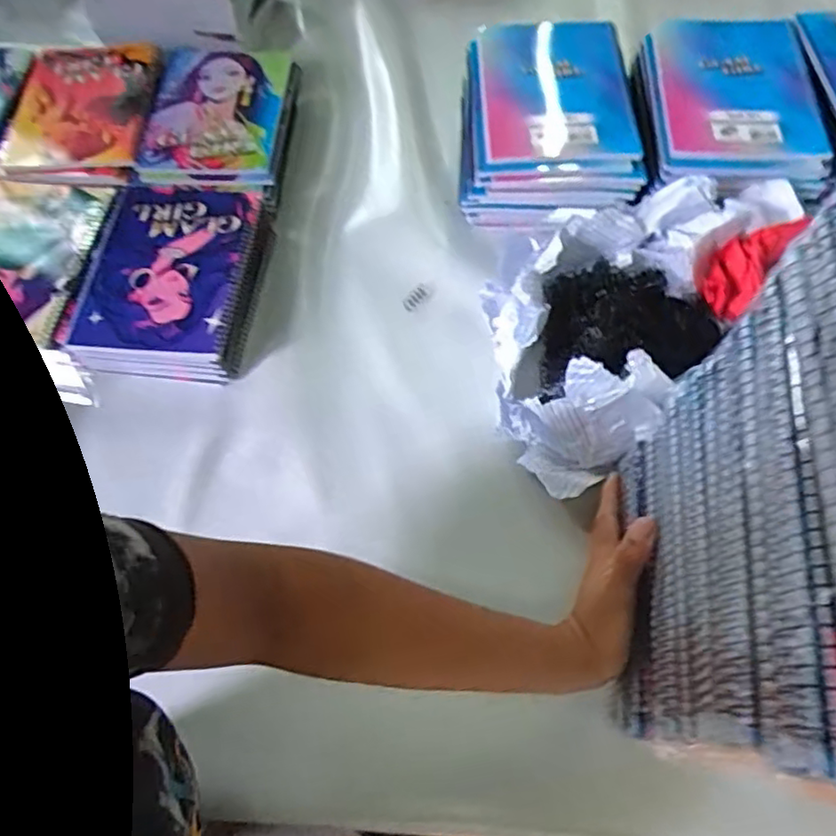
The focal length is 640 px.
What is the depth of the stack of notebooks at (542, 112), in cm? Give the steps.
Endpoints: (550, 21), (550, 228)
True span ≈ 21.7 cm
Span in pixels = 228 - 21 = 207 px
Distance = focal length × true span / span in pixels = 640 × 21.7 / 207 = 67.1 cm
